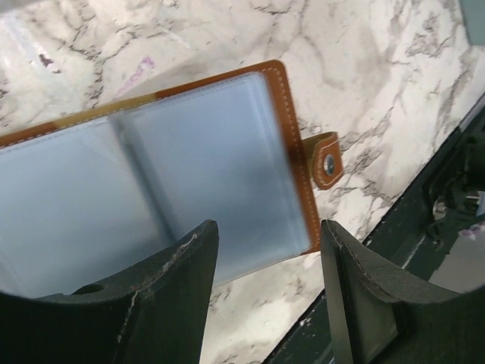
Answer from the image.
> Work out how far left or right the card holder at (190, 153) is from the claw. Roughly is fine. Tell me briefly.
3 centimetres to the left, more or less.
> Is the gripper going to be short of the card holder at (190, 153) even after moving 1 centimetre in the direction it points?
Yes.
